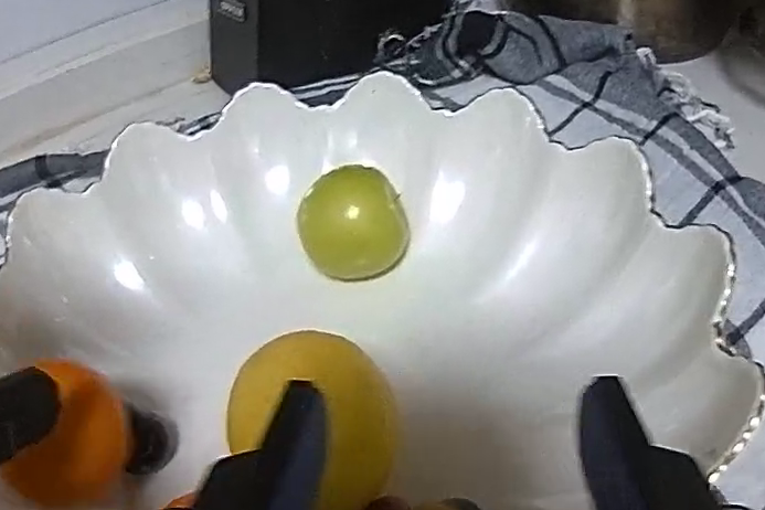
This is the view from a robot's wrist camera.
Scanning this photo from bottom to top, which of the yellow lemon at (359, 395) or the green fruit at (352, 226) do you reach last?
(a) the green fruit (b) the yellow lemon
(a) the green fruit
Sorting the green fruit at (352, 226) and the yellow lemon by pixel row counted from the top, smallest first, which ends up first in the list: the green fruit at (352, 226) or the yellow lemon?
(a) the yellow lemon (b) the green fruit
(b) the green fruit
